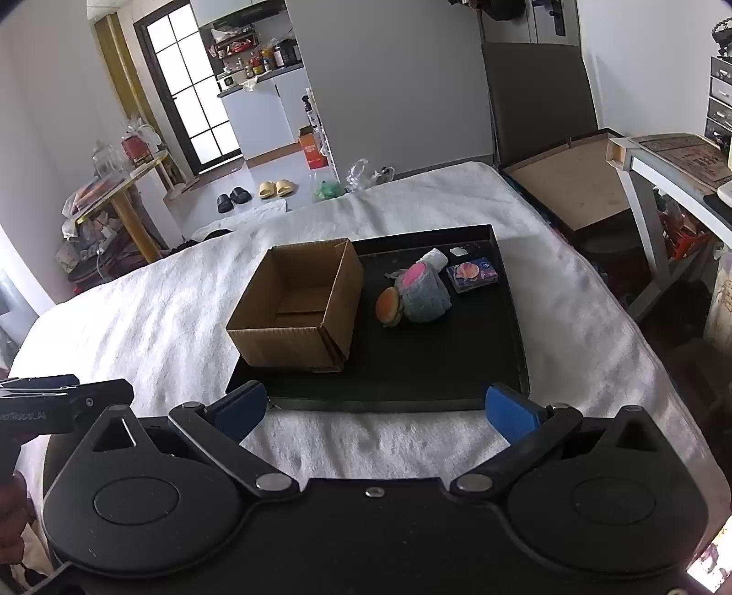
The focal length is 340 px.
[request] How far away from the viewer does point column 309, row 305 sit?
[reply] 56 cm
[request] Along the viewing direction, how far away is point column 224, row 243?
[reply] 85 cm
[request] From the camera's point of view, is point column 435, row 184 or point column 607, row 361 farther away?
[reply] point column 435, row 184
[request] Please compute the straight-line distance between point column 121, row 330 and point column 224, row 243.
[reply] 37 cm
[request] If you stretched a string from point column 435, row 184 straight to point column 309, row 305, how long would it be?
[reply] 46 cm
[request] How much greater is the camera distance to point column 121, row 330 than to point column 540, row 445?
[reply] 63 cm
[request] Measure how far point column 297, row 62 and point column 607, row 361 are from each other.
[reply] 297 cm
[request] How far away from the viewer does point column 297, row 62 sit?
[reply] 227 cm
